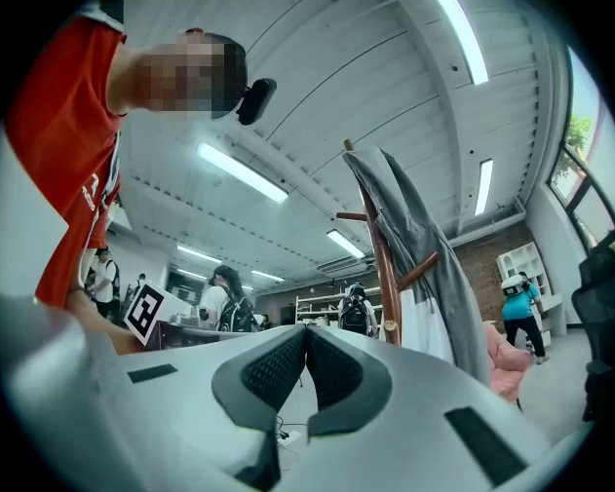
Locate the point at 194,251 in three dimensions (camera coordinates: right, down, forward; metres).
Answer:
(-3.053, 0.153, 3.417)

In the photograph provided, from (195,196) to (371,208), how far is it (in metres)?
3.010

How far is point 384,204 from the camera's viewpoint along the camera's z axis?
27.6 centimetres

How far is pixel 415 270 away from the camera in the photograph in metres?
0.217

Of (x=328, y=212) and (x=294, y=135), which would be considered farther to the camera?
(x=328, y=212)

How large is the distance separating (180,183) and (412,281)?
10.286 feet

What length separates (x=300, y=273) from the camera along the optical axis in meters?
4.662

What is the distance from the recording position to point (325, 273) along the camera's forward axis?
14.508 feet

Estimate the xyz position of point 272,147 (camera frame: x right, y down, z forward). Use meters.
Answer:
(-0.429, -1.205, 1.585)

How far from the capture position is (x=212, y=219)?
277.0cm

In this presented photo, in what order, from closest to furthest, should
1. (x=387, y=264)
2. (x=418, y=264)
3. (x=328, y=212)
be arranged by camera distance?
1. (x=418, y=264)
2. (x=387, y=264)
3. (x=328, y=212)

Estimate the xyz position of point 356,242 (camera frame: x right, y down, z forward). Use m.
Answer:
(1.154, -0.093, 3.386)

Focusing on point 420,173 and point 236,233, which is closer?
point 420,173

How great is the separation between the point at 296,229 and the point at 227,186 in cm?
155.2

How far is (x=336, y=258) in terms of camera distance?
4.130 m

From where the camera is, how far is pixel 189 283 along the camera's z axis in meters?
4.312

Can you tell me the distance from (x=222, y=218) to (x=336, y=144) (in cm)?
252.7

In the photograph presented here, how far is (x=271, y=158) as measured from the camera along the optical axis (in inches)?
63.35

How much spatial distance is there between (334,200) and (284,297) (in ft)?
12.154

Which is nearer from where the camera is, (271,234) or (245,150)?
(245,150)

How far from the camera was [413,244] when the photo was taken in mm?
239

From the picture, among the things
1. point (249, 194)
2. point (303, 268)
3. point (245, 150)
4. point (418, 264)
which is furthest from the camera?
point (303, 268)

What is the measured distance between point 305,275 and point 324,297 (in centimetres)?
93.9
